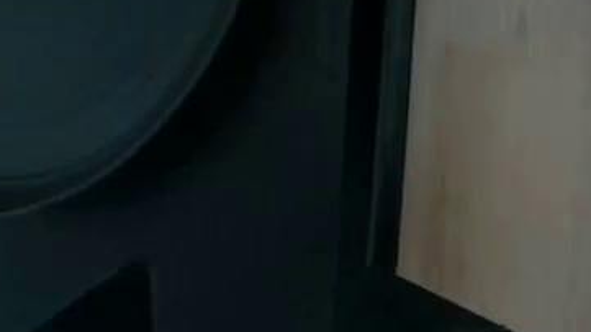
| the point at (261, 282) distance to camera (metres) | 0.208 |
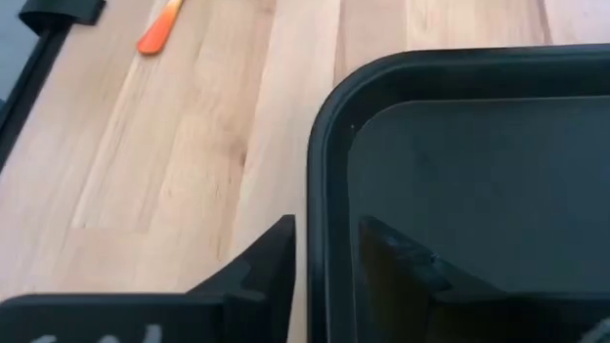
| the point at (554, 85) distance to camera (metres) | 0.166 |
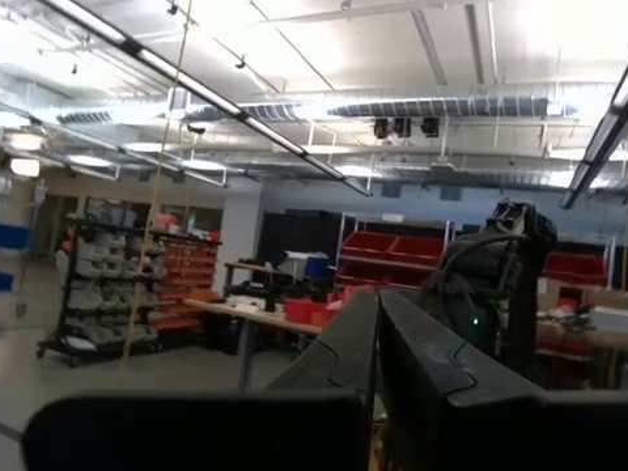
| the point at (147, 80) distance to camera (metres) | 4.522 |
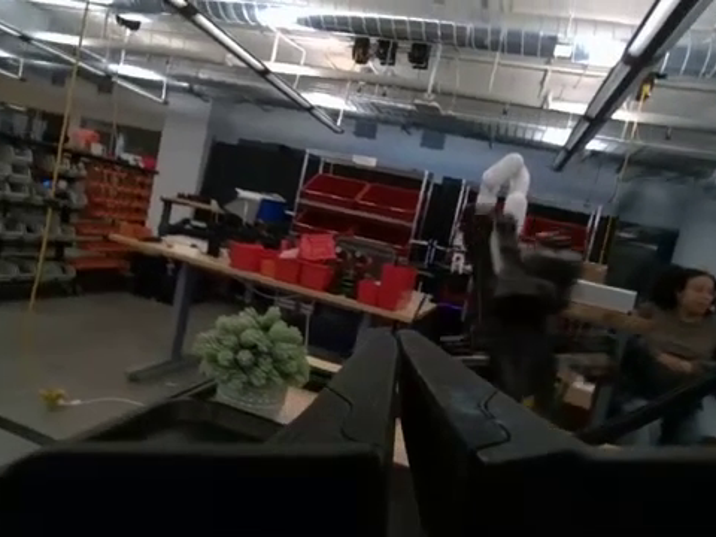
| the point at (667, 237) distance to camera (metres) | 4.200 |
